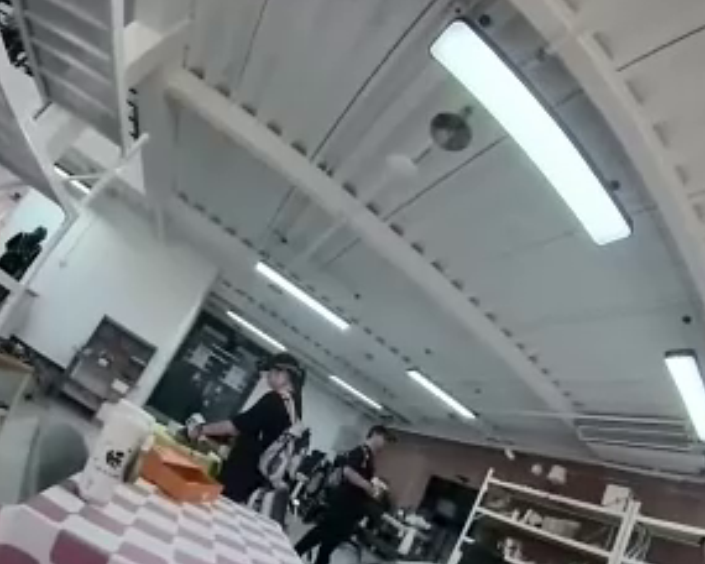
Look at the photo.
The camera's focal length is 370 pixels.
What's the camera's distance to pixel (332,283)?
about 459.7 cm
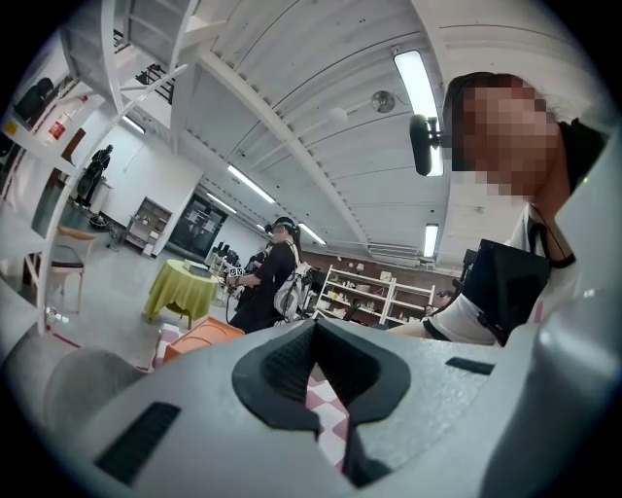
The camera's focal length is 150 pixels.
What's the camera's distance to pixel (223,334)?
about 37.3 cm
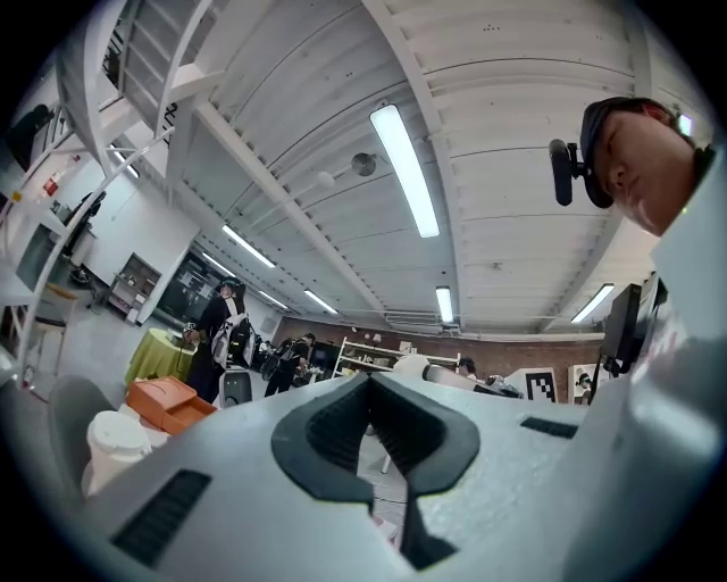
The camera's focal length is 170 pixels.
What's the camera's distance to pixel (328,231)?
about 261.9 cm
